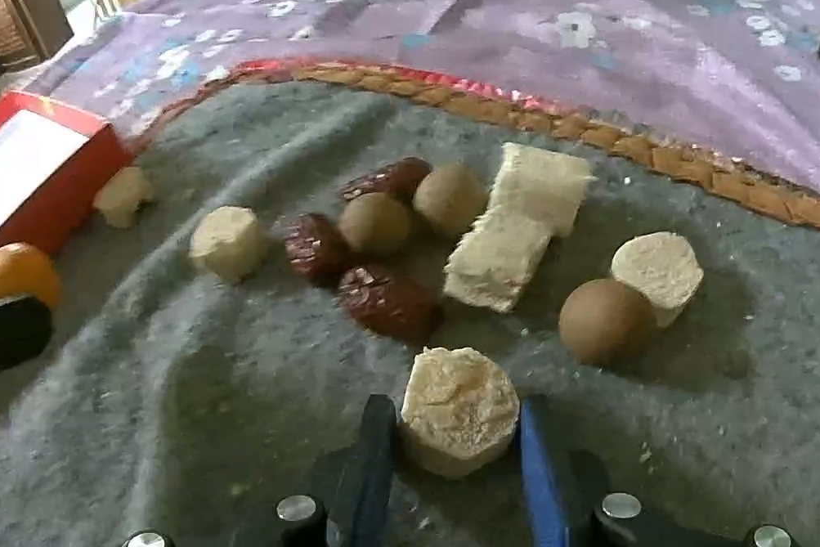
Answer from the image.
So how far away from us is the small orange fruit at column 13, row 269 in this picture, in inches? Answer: 4.1 in
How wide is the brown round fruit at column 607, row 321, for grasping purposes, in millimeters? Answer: 23 mm
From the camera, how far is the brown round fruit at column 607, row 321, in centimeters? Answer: 12.1 cm
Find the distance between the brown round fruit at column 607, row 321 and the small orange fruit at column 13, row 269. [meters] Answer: 0.166 m
